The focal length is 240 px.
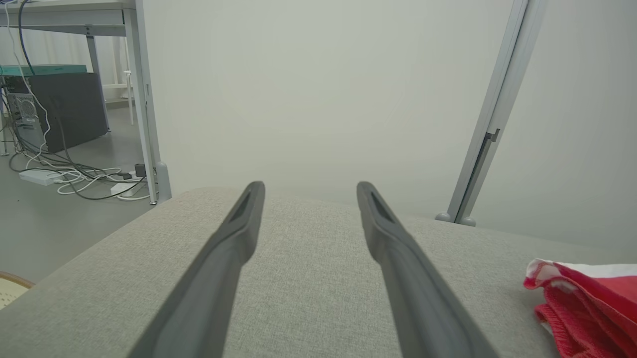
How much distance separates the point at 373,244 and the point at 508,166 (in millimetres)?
746

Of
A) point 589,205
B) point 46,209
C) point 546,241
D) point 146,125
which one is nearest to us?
point 546,241

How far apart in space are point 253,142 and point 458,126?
1.971 feet

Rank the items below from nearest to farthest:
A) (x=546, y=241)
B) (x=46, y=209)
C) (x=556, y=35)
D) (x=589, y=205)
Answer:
1. (x=546, y=241)
2. (x=556, y=35)
3. (x=589, y=205)
4. (x=46, y=209)

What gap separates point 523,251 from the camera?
366 millimetres

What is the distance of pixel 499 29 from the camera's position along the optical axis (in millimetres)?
547

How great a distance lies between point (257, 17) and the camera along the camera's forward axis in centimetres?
66.0

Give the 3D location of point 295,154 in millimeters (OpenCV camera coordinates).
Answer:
(-69, -51, 772)

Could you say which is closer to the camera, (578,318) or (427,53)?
(578,318)

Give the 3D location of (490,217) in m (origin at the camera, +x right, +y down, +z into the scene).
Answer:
(0.506, 0.137, 0.700)

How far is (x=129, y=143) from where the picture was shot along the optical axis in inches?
72.26

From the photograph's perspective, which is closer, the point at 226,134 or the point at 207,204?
the point at 207,204

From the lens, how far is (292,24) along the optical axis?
645 millimetres

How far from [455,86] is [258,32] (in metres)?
0.55

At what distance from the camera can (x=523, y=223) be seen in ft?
2.25

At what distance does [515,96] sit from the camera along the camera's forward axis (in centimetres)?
58.4

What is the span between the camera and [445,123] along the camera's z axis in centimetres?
64.2

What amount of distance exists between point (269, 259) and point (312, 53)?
0.56 meters

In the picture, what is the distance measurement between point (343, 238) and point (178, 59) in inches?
30.15

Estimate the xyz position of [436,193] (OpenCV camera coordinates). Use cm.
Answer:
(34.8, 6.7, 70.9)

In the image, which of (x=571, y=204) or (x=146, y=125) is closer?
(x=571, y=204)

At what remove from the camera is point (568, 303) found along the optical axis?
220 mm

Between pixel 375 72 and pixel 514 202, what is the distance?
53.2 cm
